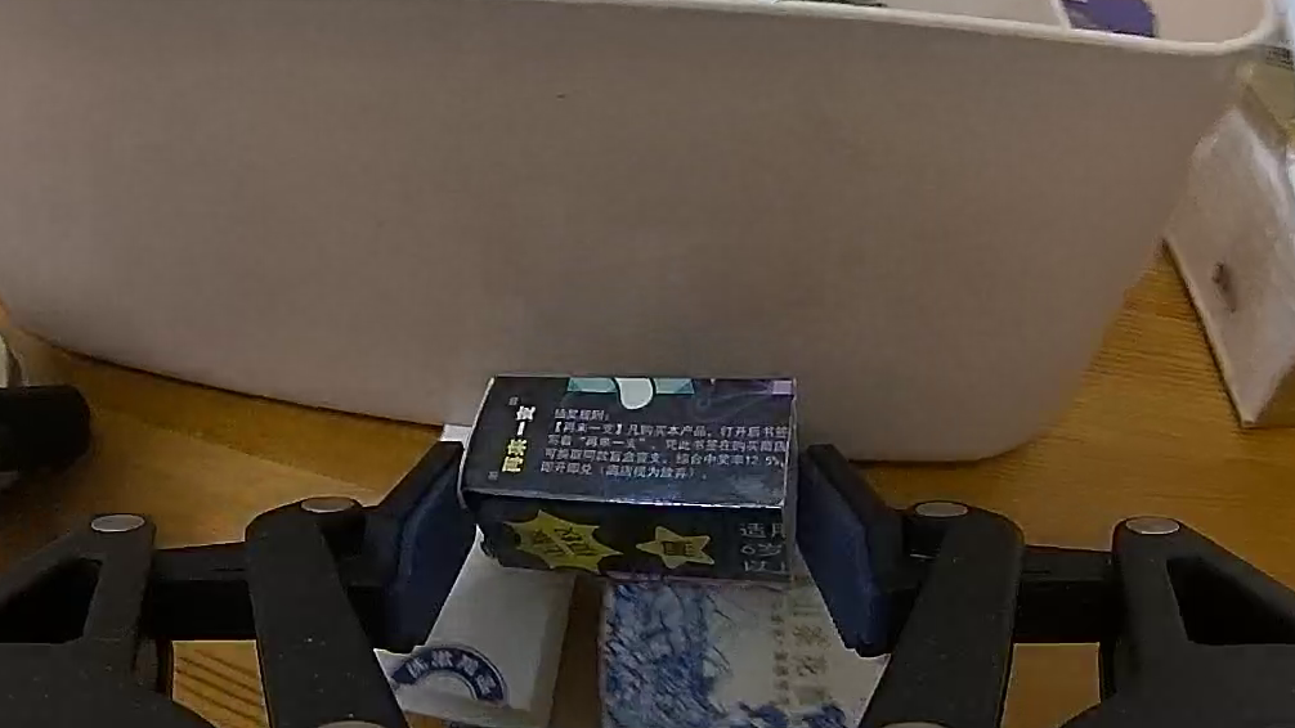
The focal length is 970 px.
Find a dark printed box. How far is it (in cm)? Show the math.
Position in the image: (642, 472)
Edges: (461, 476), (796, 480)
Span in pixels = sqrt((796 - 461)**2 + (480 - 476)**2) = 335 px
True span ~ 4.3 cm
Depth = focal length * true span / span in pixels = 970 * 4.3 / 335 = 12.5 cm
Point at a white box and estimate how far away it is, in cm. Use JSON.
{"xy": [493, 639], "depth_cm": 15.7}
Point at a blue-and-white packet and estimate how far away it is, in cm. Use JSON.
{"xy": [715, 654], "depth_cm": 15.0}
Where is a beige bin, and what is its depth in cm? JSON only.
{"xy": [518, 218], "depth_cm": 14.4}
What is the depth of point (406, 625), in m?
0.09
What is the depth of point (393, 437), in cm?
20.4
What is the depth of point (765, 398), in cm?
12.5
